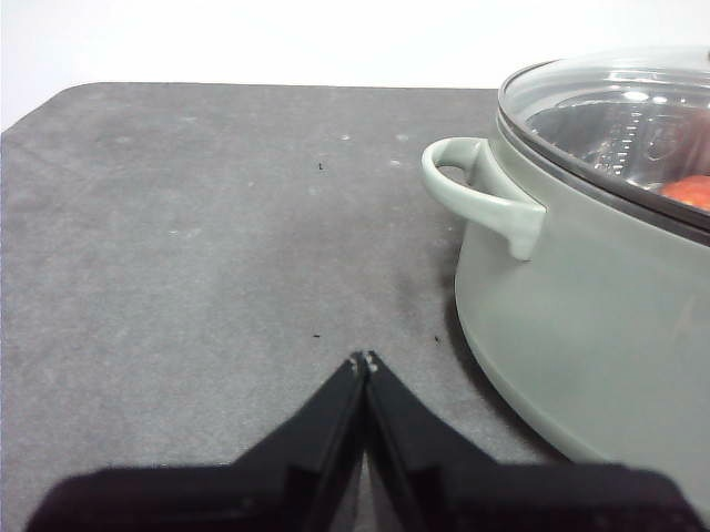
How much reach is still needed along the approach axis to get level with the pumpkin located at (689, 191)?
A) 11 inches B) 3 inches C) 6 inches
C)
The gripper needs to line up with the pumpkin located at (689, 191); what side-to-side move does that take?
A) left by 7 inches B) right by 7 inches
B)
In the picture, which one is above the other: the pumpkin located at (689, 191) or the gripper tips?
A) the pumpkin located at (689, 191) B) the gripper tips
A)
